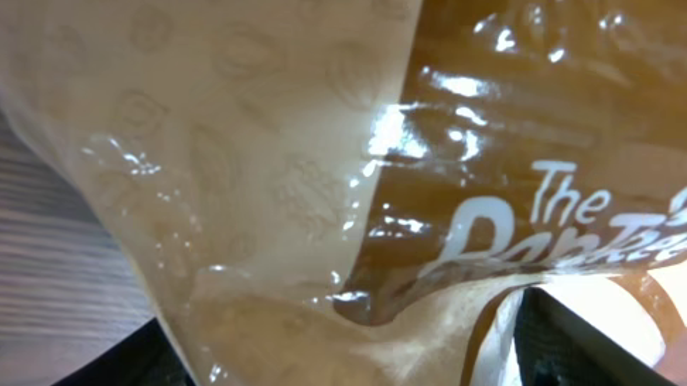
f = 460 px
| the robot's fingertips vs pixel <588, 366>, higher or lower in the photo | higher |
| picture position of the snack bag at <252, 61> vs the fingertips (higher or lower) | higher |
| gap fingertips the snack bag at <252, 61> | 6.0 cm |
